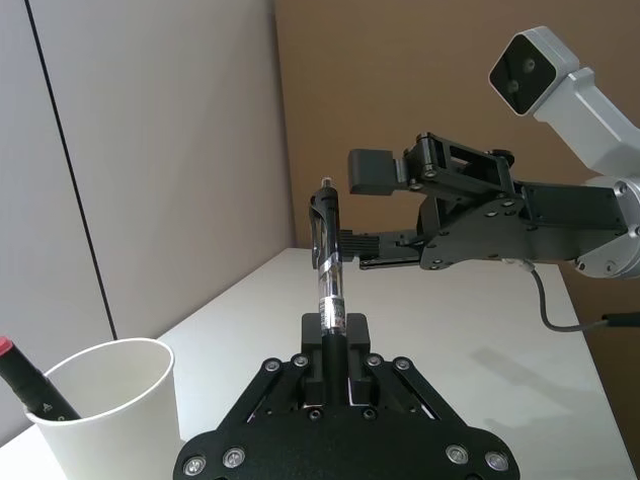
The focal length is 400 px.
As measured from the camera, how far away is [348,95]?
0.722 meters

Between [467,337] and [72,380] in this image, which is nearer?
[72,380]

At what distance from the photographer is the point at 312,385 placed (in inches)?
5.58

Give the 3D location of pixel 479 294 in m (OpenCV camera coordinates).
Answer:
(0.243, 0.082, 0.606)

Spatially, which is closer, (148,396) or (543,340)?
(148,396)

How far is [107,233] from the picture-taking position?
1.499 ft

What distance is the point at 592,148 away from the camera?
25.2cm

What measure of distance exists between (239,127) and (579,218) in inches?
22.74

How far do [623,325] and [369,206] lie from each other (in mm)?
581

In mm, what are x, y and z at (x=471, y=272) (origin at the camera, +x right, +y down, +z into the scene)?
(262, 57, 688)

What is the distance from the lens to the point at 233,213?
67.8 cm

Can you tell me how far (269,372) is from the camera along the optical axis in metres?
0.144

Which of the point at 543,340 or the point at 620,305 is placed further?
the point at 620,305

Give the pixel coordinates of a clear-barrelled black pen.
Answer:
(328, 275)

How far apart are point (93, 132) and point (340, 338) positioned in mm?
408

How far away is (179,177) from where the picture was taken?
0.557 meters

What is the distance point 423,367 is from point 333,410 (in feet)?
1.144

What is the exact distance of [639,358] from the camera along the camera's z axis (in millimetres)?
648
